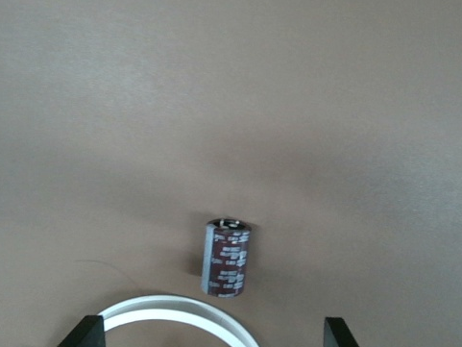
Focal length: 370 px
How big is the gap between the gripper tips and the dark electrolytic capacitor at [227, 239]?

3.2 in

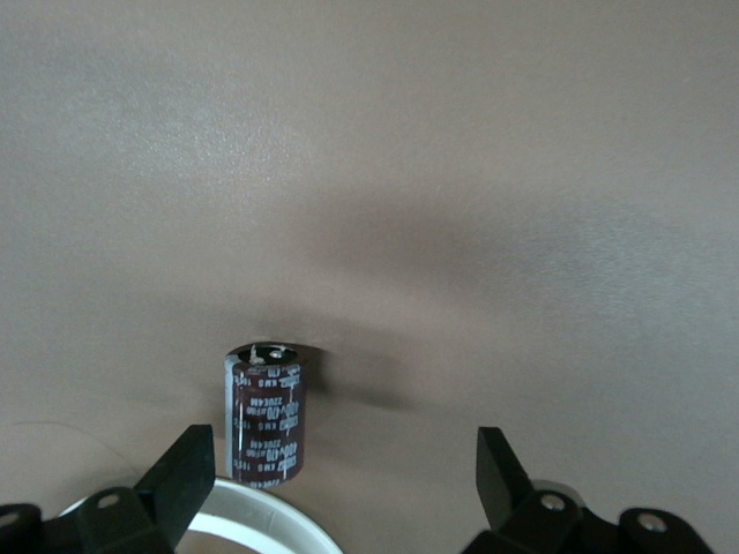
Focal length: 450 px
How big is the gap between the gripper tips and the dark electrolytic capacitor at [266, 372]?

1.7 in

